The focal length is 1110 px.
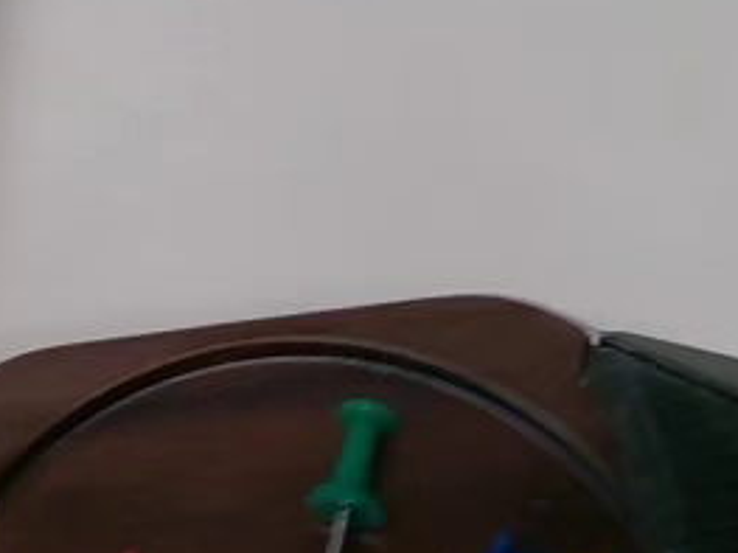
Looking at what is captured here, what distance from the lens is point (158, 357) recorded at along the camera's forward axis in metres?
0.13

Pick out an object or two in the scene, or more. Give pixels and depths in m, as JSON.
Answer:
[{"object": "dark brown tray", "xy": [189, 371], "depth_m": 0.134}]

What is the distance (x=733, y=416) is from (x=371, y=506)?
0.05m

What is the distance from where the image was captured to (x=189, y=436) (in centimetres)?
12.9

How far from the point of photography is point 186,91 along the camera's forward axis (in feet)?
0.56

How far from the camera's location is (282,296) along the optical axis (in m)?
0.15

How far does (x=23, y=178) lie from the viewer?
16.0 cm

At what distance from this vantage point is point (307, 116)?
16.7 cm

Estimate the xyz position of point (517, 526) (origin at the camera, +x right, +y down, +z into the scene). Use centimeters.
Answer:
(1.6, 2.7, 12.3)

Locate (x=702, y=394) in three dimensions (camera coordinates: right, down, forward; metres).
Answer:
(0.025, 0.009, 0.090)

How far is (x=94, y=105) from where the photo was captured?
0.17 metres

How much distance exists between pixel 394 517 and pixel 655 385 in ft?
0.12

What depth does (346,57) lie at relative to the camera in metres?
0.17
